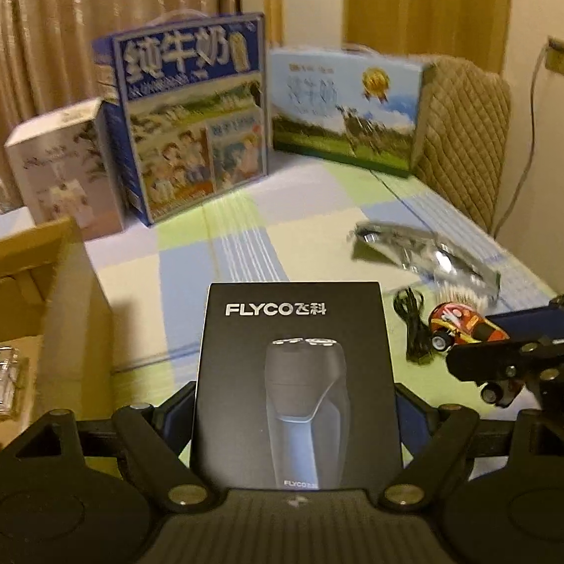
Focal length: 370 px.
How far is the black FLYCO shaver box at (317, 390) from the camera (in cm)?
14.1
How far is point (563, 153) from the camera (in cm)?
70.2
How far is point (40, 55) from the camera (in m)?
0.886
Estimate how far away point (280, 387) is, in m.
0.136
